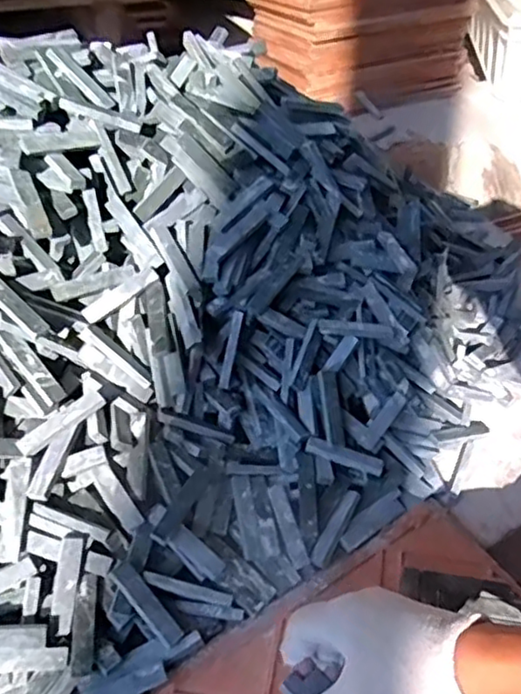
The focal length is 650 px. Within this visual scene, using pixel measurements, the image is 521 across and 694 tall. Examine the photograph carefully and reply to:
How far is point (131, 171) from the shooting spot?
1.762ft

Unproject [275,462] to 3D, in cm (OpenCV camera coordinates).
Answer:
(1.2, 9.2, 51.0)

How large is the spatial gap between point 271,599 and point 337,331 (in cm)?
21.2

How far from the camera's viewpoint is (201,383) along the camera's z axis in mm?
516

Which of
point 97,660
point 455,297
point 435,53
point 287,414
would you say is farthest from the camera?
point 435,53

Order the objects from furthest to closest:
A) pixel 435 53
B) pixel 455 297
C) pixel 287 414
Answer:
pixel 435 53, pixel 455 297, pixel 287 414

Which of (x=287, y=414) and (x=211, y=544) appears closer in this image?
(x=211, y=544)

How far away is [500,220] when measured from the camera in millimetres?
1052

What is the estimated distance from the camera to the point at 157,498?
46.5cm

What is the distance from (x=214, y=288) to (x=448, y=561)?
273mm

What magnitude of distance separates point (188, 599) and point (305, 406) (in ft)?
0.560

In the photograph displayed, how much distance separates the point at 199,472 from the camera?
1.555 feet

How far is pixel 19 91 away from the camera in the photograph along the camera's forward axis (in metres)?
0.507

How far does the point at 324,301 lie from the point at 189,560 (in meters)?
0.234

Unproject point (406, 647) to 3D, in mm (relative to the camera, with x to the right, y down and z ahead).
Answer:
(76, 157, 329)

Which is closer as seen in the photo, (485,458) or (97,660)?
(97,660)

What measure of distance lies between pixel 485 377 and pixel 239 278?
245mm

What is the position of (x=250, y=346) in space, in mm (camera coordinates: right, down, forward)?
(-8, 0, 544)

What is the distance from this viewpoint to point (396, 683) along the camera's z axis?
0.324 meters

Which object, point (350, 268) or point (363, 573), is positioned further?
point (350, 268)

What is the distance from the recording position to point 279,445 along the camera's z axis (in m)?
0.507

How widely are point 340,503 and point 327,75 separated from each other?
82.6 centimetres

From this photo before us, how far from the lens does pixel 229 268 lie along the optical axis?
51.8cm
